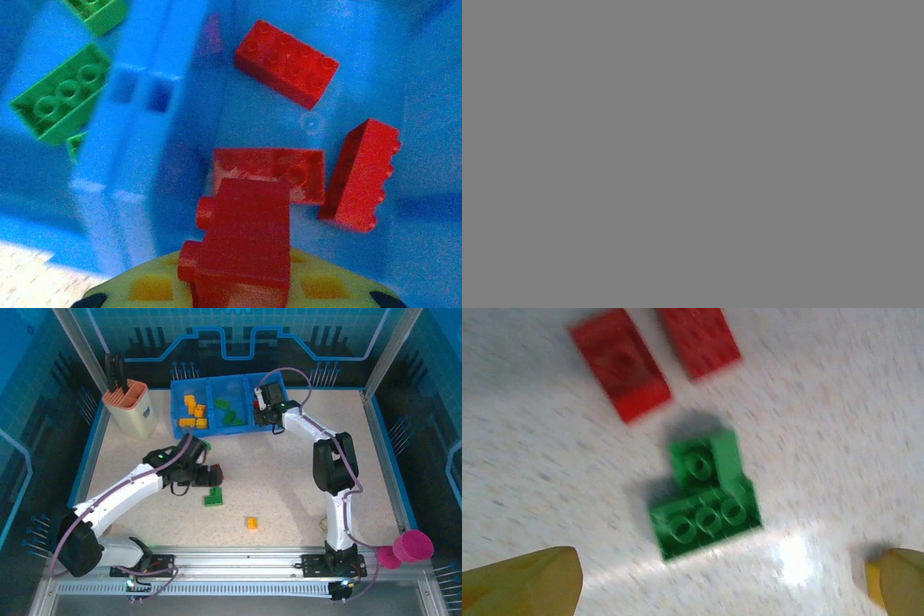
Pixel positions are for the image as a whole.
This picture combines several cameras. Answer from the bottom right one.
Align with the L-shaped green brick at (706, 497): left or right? left
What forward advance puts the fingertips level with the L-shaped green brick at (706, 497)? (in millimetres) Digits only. 100
